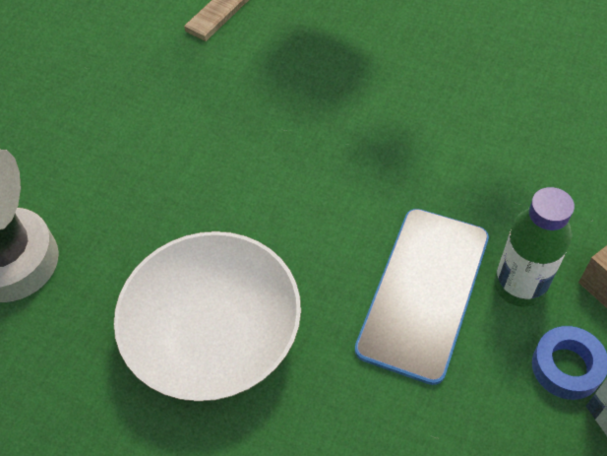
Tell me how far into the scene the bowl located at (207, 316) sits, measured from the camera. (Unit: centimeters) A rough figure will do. ~66 cm
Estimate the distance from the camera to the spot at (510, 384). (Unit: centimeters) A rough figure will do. ~62 cm
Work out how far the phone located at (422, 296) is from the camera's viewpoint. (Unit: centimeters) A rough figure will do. ~66 cm
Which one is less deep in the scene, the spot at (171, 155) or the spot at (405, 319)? the spot at (405, 319)
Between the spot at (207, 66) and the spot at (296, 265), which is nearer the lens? the spot at (296, 265)
